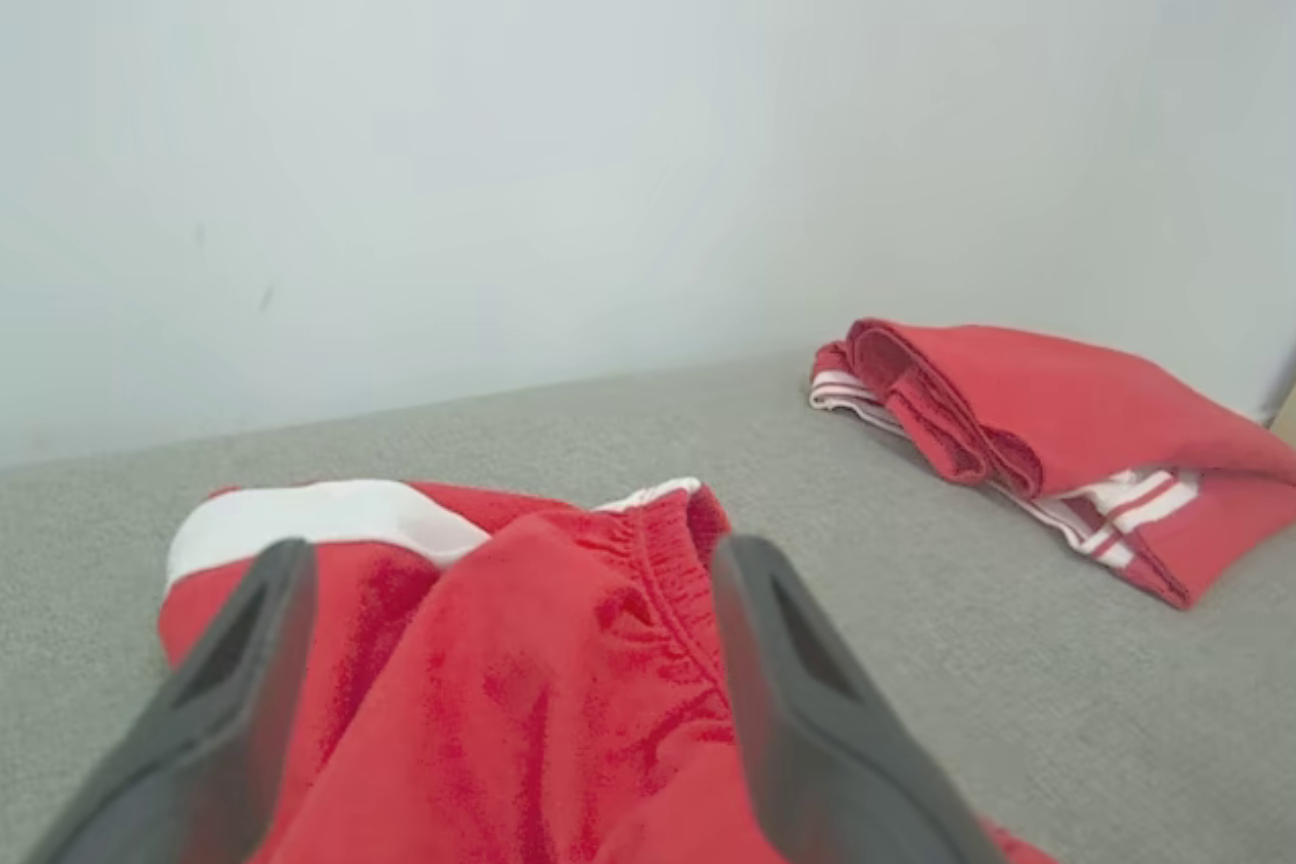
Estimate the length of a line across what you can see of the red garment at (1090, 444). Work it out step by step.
Actual span ~ 19.0 cm
Edges: (869, 320), (1261, 540)
Span in pixels = sqrt((1261 - 869)**2 + (540 - 320)**2) = 450 px
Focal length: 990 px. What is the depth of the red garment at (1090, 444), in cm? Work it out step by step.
Depth = focal length * actual span / span in pixels = 990 * 19.0 / 450 = 41.8 cm
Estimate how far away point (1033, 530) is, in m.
0.412
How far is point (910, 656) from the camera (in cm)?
32.6
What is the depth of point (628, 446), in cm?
43.3
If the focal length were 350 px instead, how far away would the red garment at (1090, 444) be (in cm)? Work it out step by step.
Depth = focal length * actual span / span in pixels = 350 * 19.0 / 450 = 14.8 cm
